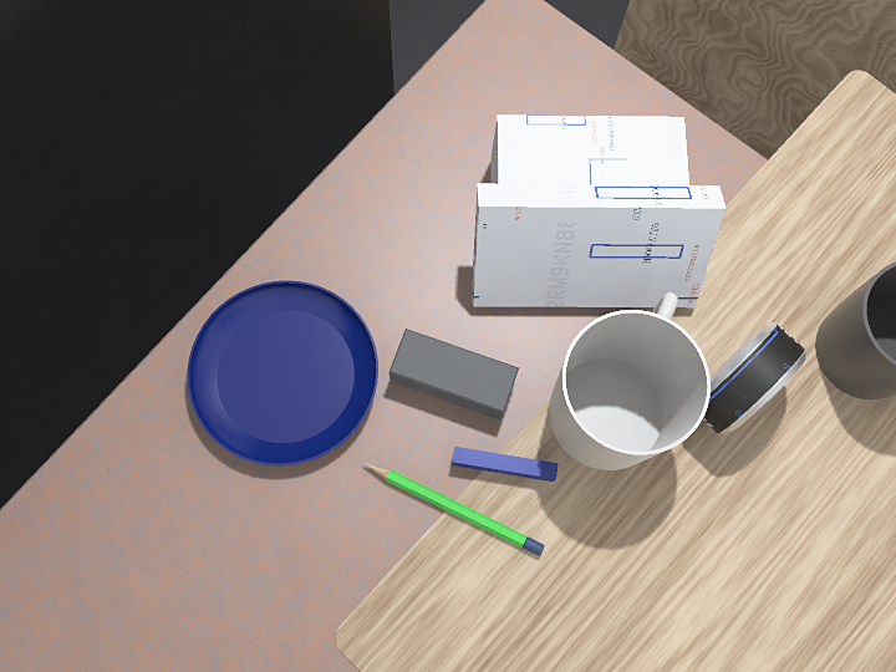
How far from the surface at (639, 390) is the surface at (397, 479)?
~8 inches

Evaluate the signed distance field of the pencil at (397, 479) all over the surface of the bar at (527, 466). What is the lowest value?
~1 inch

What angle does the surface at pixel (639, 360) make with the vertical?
~3 degrees

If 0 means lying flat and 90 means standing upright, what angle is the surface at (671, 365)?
~87 degrees

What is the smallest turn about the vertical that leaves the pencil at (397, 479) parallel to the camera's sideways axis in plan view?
~26 degrees

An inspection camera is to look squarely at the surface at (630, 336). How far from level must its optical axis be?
~3 degrees

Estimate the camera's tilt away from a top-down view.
~16 degrees

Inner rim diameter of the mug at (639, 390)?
~4 inches

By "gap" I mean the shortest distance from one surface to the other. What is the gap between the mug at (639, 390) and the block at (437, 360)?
~1 inch

